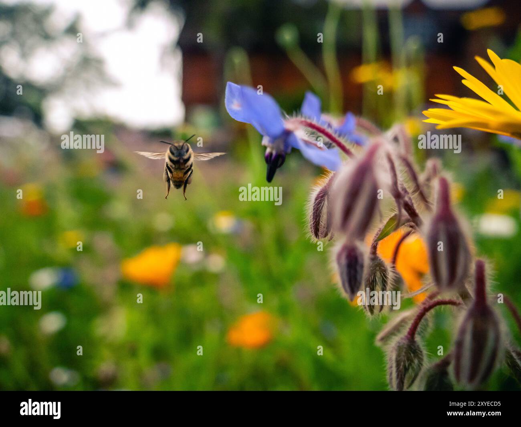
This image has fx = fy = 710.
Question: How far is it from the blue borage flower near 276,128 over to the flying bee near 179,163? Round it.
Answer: Roughly 6 centimetres.

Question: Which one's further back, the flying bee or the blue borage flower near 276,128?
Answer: The farther one is the flying bee.

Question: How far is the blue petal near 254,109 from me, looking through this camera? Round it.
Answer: 11 centimetres or so.

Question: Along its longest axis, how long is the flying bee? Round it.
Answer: I'd guess 2 centimetres.

